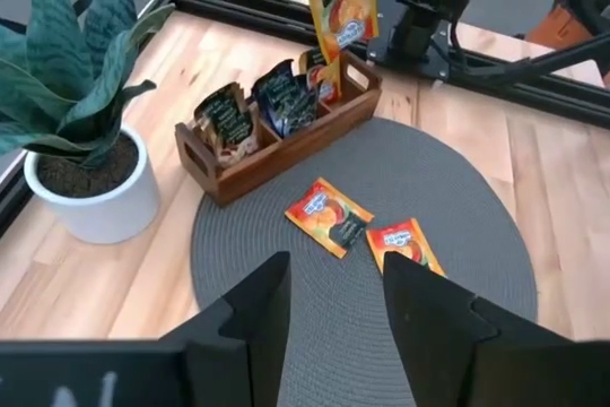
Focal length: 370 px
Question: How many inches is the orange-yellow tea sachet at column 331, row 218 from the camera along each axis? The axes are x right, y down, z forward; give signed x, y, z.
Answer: (1.1, 0.5, 15.5)

